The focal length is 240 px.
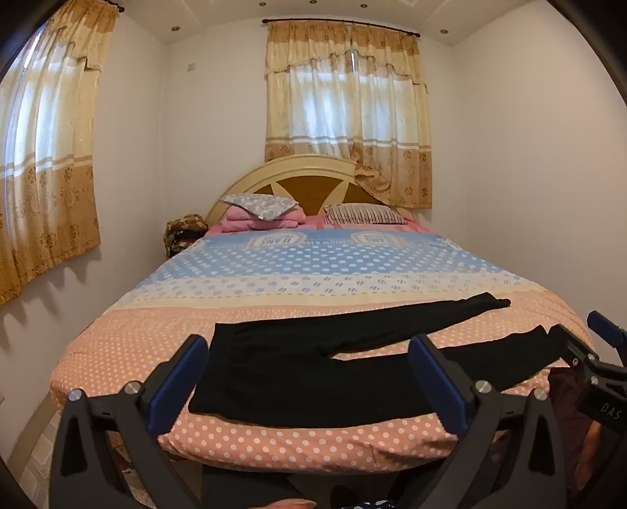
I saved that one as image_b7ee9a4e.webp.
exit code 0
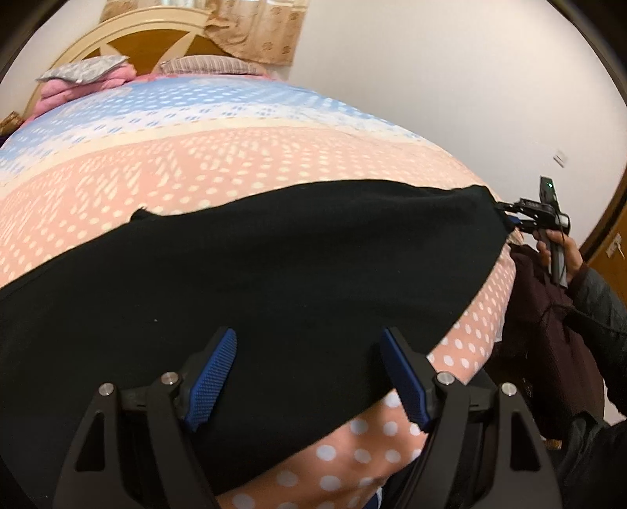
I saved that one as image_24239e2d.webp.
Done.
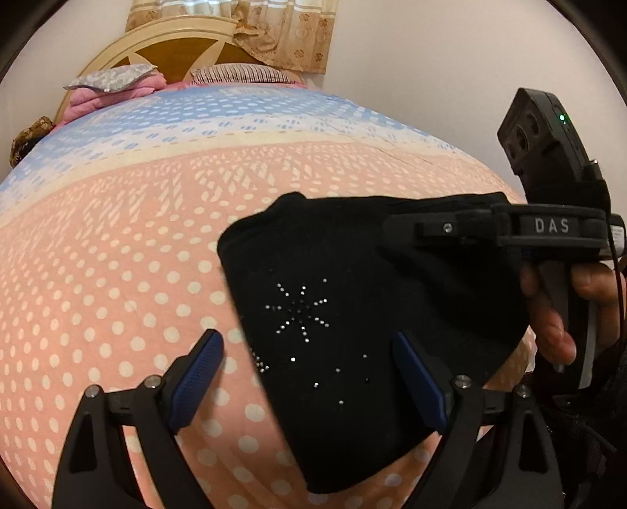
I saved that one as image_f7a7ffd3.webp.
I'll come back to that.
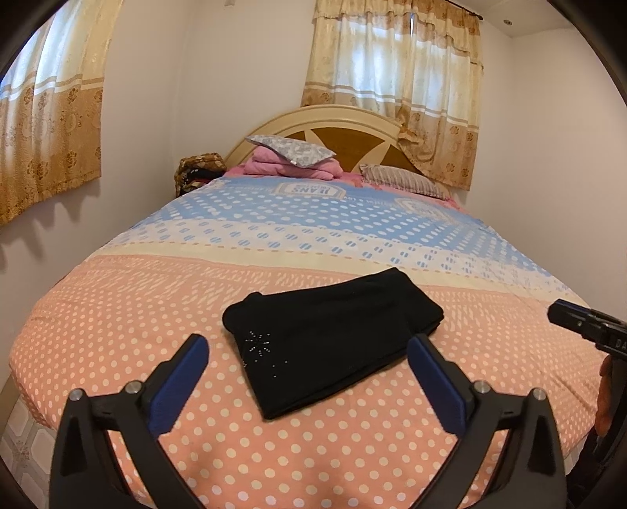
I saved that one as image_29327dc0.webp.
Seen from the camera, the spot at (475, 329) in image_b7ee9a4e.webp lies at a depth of 44.6 centimetres.
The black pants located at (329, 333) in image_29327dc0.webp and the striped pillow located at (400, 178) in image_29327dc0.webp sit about 154.0 centimetres from each other.
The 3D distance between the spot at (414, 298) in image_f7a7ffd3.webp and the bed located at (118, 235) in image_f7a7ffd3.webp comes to 24.2 centimetres.
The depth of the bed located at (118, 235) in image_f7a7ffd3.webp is 16.3 centimetres.
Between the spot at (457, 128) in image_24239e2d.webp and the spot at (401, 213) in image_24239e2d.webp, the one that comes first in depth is the spot at (401, 213) in image_24239e2d.webp.
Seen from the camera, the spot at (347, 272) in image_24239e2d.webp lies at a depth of 16.2 centimetres.
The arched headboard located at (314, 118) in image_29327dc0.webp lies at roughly 152.0 centimetres from the camera.
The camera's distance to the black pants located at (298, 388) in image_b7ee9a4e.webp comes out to 36.4 centimetres.
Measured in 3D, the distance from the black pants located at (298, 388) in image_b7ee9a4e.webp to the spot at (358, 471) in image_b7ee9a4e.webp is 17.5 centimetres.
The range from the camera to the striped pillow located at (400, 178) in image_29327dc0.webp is 149.7 centimetres.
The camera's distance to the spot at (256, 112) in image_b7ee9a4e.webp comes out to 174.3 centimetres.
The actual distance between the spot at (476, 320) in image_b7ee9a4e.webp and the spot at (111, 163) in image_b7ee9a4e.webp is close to 206.8 centimetres.
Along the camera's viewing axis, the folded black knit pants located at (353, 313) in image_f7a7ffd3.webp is 13.2 centimetres out.
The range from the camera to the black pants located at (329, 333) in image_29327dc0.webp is 28.0 centimetres.
